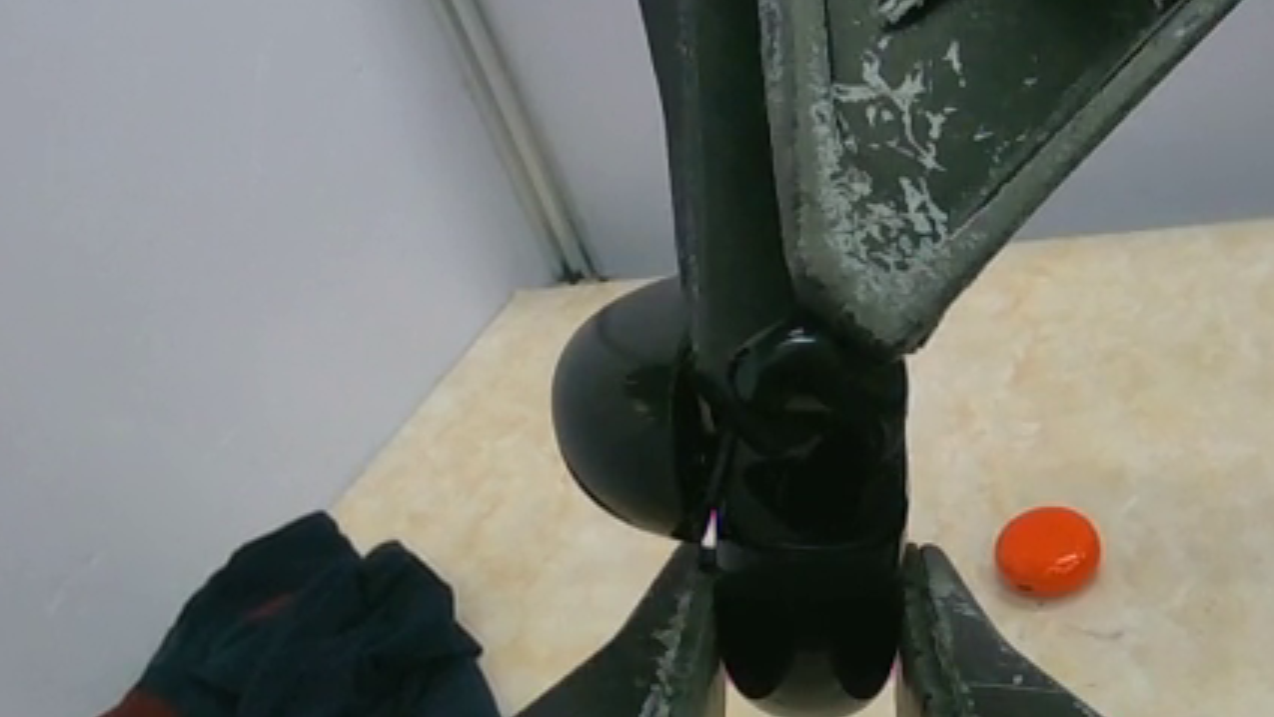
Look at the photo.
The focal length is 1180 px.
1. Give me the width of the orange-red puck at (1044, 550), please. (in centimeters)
4.6 centimeters.
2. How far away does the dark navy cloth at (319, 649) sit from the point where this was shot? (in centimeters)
56.2 centimeters.
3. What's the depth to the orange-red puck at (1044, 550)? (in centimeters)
54.2 centimeters.
